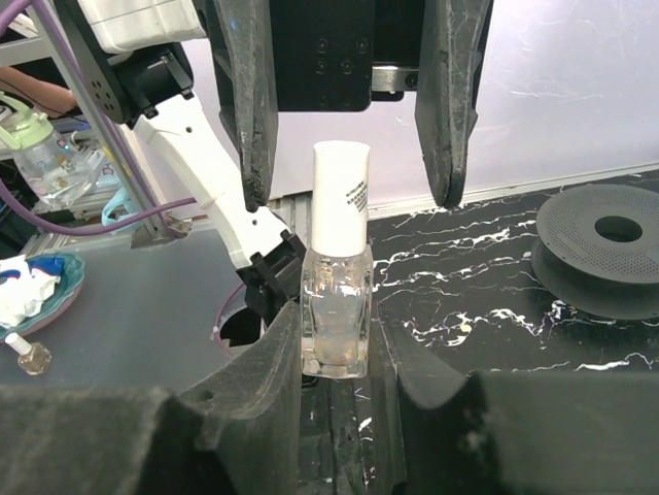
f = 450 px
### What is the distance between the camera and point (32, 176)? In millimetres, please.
914 mm

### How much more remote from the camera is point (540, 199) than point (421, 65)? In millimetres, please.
587 mm

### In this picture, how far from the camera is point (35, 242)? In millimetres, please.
915 mm

